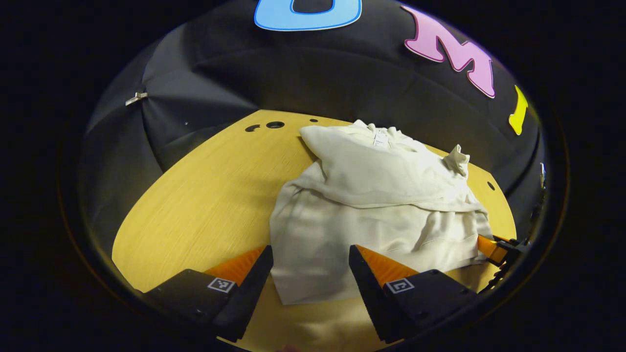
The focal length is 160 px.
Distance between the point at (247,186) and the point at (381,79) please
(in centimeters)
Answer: 42.8 cm.
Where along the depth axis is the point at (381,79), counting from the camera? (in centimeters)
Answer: 29.9 cm.
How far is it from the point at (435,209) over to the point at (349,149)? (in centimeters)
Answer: 21.6 cm.
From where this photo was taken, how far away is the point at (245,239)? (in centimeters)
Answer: 17.0 cm.
